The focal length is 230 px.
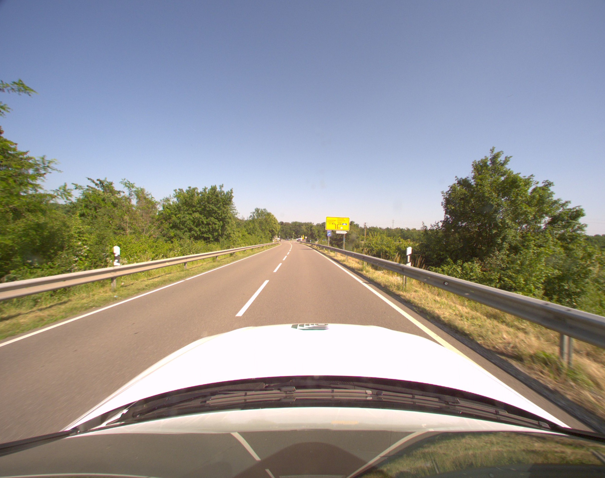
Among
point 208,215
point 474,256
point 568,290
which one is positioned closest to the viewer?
point 568,290

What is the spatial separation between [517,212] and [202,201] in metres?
25.9

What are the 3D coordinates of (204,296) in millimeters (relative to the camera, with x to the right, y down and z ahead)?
(-2778, 1569, 6128)

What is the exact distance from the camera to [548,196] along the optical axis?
30.9 feet

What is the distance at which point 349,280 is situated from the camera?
8064 millimetres

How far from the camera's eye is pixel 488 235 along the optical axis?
34.5ft

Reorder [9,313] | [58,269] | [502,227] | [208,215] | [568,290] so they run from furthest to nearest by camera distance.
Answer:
[208,215] → [502,227] → [568,290] → [58,269] → [9,313]

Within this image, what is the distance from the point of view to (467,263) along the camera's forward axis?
11.3 meters

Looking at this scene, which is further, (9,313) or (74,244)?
(74,244)

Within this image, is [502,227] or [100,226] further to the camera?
[502,227]

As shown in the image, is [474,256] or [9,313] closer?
[9,313]

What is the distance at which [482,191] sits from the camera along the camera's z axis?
9373 millimetres

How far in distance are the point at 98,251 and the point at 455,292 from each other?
11.3 meters

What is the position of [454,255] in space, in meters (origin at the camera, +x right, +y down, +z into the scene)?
(7.49, 0.90, 11.47)

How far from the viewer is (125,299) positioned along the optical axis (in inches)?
236

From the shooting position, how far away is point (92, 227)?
28.2ft

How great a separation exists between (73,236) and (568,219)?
63.4ft

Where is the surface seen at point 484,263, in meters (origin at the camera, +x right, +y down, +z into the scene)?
(7.92, 1.15, 10.10)

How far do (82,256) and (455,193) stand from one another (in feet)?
51.7

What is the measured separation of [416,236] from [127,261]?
16.7 metres

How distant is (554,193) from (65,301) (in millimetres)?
16942

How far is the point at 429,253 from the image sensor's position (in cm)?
1220

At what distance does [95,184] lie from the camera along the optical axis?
28138 millimetres
